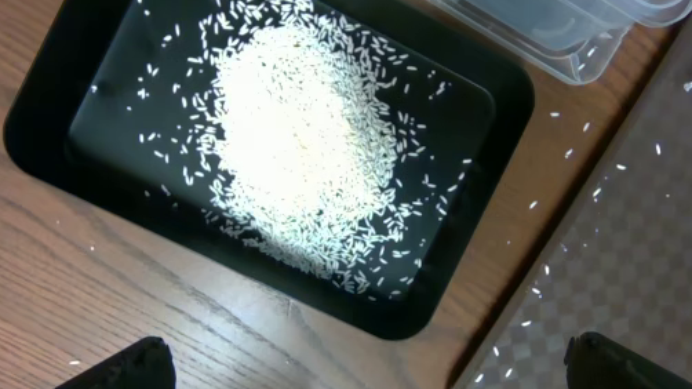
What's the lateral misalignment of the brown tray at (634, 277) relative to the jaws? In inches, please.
right 7.6 inches

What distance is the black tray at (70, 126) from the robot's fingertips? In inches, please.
11.1 inches

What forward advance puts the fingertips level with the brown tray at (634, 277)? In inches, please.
7.6 inches

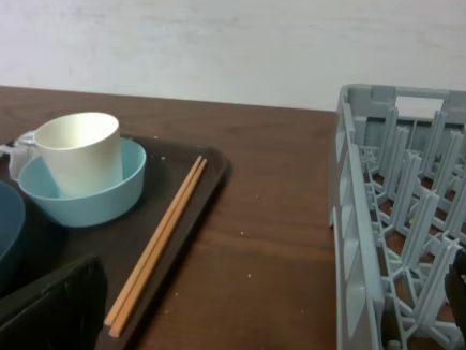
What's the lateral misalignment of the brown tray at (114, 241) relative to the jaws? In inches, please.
left 5.9 inches

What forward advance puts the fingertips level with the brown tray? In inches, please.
7.6 inches

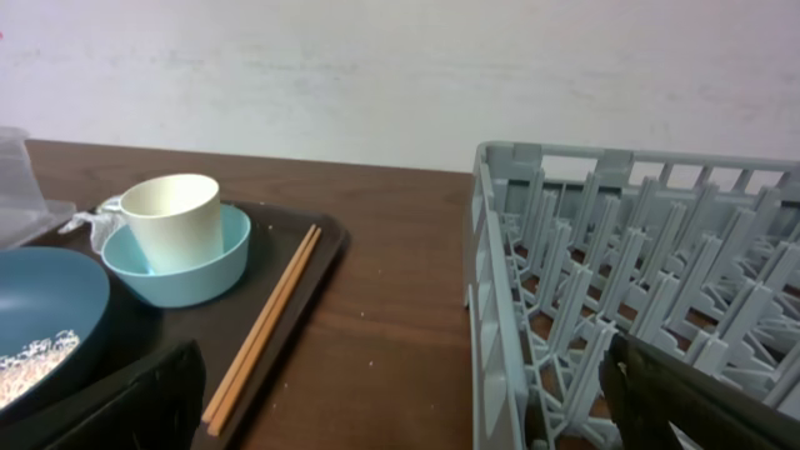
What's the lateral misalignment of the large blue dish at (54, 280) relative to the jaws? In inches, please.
left 10.9 inches

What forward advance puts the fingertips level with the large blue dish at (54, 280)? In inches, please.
8.0 inches

